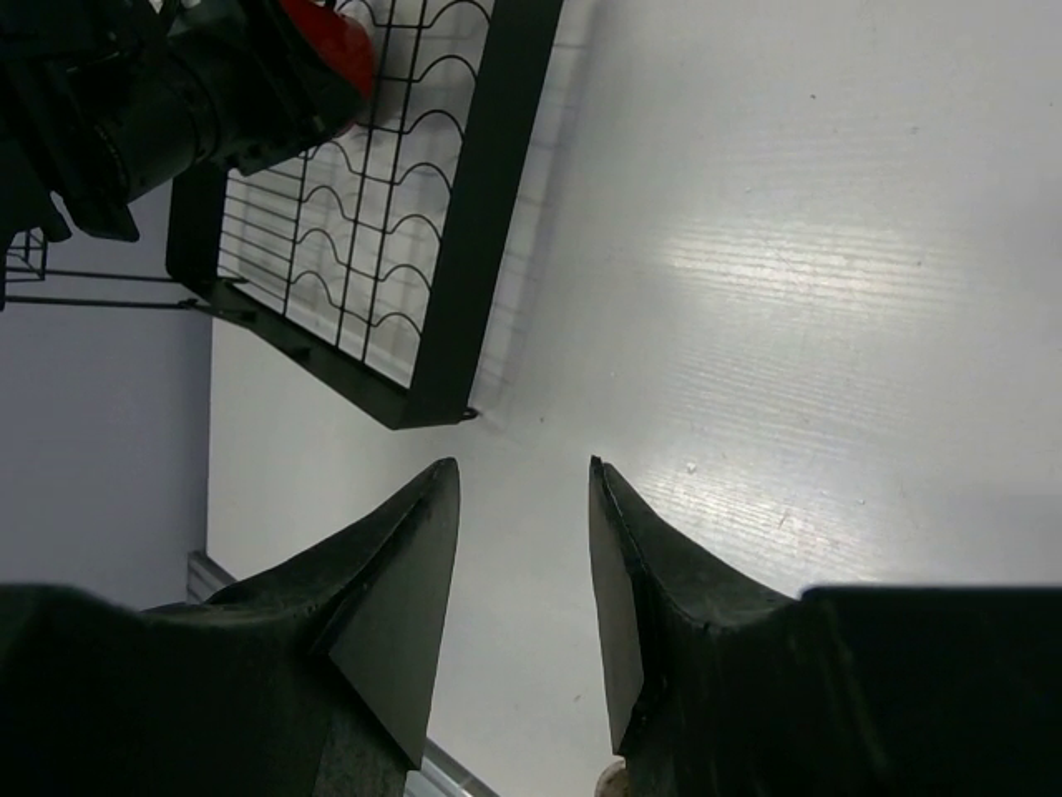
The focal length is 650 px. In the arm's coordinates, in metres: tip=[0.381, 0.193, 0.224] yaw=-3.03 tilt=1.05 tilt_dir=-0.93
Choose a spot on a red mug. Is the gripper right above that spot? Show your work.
Red mug: pixel (324, 42)
Where the gripper would land: (830, 423)
Offset right in the picture ≈ -0.285 m
Offset up in the picture ≈ 0.237 m
Picture right, in the arm's axes = (cos(yaw), sin(yaw)) = (cos(-3.03), sin(-3.03)) = (-0.994, -0.111)
Picture up, in the arm's axes = (-sin(yaw), cos(yaw)) = (0.111, -0.994)
Move = offset right × picture right + offset up × picture up = -0.285 × (-0.994, -0.111) + 0.237 × (0.111, -0.994) = (0.310, -0.204) m
Goal = tip + move = (0.381, 0.193) + (0.310, -0.204) = (0.691, -0.011) m
Length of the move = √(0.310² + (-0.204)²) = 0.371 m
Lined up (within 0.02 m)? 0.371 ≥ 0.02, so no
